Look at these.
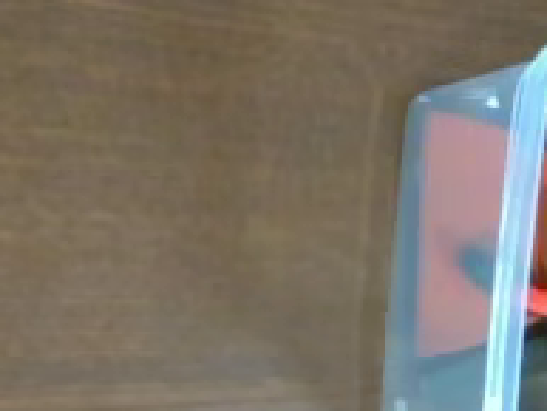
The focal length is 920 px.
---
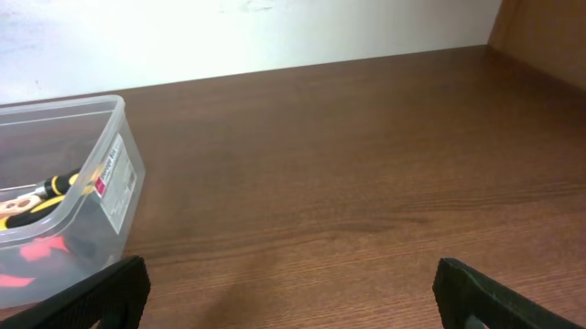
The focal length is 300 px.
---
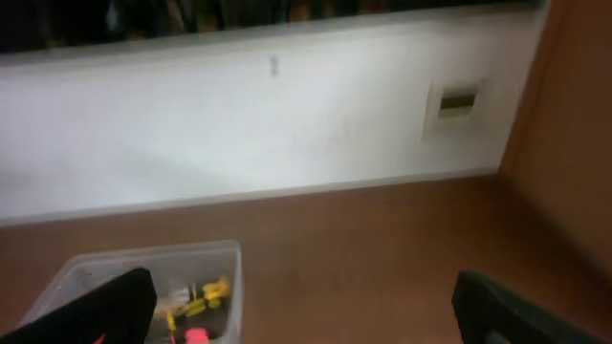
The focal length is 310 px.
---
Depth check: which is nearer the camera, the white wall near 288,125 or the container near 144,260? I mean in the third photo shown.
The closer one is the container.

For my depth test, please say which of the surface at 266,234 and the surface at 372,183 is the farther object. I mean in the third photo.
The surface at 372,183 is the more distant one.

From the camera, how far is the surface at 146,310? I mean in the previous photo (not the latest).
The surface at 146,310 sits about 24.0cm away.

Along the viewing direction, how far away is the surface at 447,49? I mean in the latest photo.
Close to 67.1cm.

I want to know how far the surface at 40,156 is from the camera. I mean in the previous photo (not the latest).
About 34.8cm from the camera.

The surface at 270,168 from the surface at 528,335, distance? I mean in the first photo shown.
I get 13.4cm.

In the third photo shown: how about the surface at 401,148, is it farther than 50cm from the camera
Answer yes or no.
Yes

